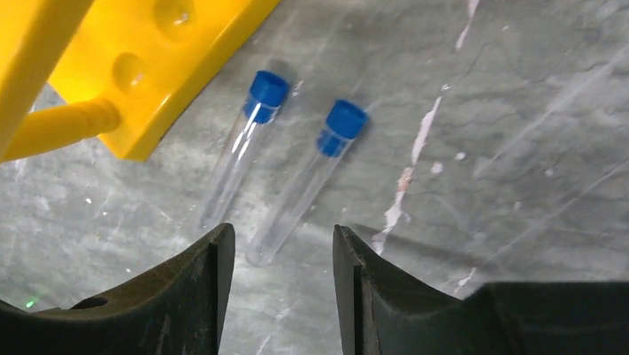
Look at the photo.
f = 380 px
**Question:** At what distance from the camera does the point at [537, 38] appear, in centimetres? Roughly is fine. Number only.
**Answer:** 12

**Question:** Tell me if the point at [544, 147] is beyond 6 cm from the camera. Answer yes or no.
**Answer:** yes

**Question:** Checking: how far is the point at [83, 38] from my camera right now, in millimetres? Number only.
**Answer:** 145

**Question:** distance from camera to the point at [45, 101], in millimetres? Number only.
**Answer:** 182

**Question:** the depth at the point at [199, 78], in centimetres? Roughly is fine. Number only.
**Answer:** 15

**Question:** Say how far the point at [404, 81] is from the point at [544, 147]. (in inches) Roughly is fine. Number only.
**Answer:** 2

